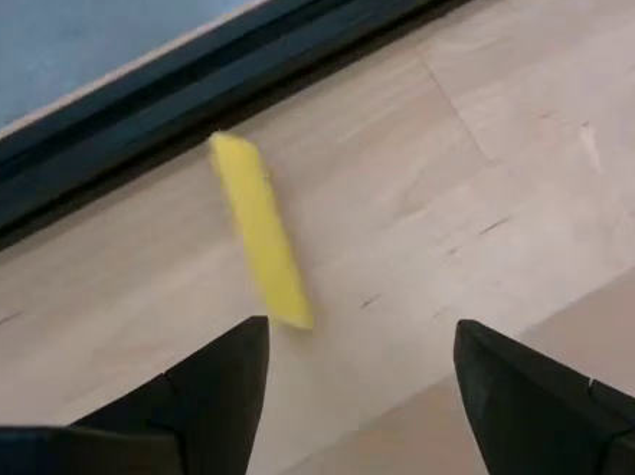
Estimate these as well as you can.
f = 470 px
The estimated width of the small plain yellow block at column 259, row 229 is 1.3cm.
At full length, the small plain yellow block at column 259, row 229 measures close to 6.3cm.
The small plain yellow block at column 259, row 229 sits 14.1cm from the camera.
